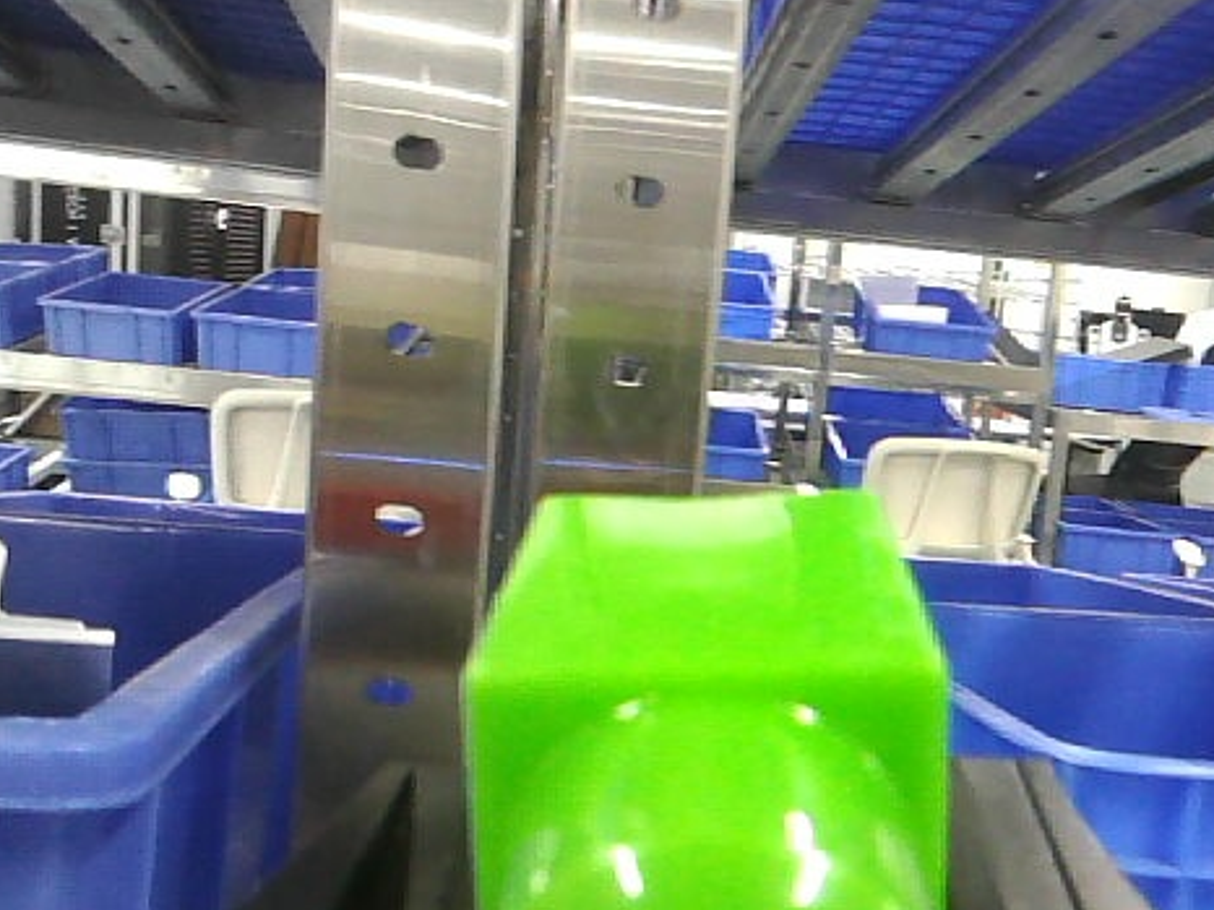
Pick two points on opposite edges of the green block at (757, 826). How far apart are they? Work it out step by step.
True size ≈ 3.2 cm
Endpoints: (472, 826), (946, 826)
Size in the image = 946 - 472 = 474 px
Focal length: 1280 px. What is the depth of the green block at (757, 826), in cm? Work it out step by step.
Distance from the camera = focal length × true size / size in the image = 1280 × 3.2 / 474 = 8.6 cm
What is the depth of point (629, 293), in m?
0.340
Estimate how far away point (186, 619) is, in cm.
67.5
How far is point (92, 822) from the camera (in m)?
0.263
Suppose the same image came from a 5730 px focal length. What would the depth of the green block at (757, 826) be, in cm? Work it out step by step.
Distance from the camera = focal length × true size / size in the image = 5730 × 3.2 / 474 = 38.7 cm
